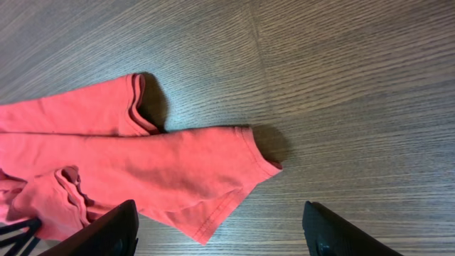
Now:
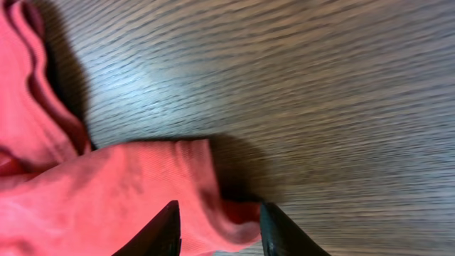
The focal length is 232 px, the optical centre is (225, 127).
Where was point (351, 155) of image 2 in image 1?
[293, 172]
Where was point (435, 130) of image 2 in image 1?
[325, 163]
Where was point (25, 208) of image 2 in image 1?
[120, 194]
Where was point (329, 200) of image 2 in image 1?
[284, 193]
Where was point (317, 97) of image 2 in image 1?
[277, 145]
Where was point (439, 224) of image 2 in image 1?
[331, 205]
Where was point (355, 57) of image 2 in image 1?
[292, 130]
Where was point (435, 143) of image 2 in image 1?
[325, 168]
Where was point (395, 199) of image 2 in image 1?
[312, 193]
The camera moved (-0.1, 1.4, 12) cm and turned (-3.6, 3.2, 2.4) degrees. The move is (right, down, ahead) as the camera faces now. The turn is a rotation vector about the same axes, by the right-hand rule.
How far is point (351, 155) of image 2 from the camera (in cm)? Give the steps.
Same point in image 1: (293, 172)
Lens distortion: small
With the camera's turn undone = (293, 172) rotated by (3.6, -3.2, -2.4) degrees = (280, 154)
Shift in x = 280 - 351 = -71 px
Pixels from centre = 280 - 225 = 55 px
Depth = (focal length · move right - pixels from centre · move ahead) / shift = (232 · (-0.1) - 55 · 12) / (-71) = (-23.2 - 660) / (-71) = -683.2 / (-71) = 9.6 cm
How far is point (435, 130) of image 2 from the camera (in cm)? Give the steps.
Same point in image 1: (325, 163)
Lens distortion: small
With the camera's turn undone = (325, 163) rotated by (3.6, -3.2, -2.4) degrees = (310, 144)
Shift in x = 310 - 435 = -125 px
Pixels from centre = 310 - 225 = 85 px
Depth = (focal length · move right - pixels from centre · move ahead) / shift = (232 · (-0.1) - 85 · 12) / (-125) = (-23.2 - 1020) / (-125) = -1043.2 / (-125) = 8.3 cm
